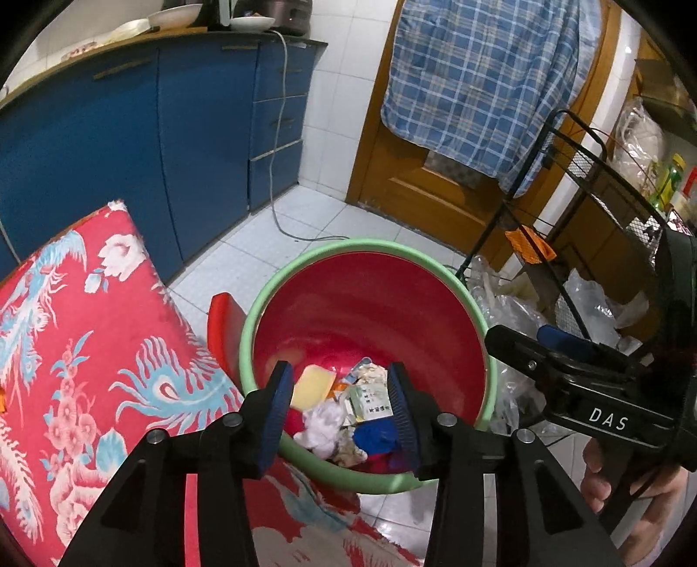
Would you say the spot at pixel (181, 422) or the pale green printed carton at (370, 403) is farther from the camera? the pale green printed carton at (370, 403)
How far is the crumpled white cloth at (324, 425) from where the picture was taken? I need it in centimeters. approximately 31.8 centimeters
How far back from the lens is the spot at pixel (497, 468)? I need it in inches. approximately 2.4 inches
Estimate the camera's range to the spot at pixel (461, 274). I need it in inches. approximately 24.4 inches
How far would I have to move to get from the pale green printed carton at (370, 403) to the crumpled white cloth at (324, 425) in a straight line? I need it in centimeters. approximately 7.4 centimeters
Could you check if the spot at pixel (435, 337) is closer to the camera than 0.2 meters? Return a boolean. false
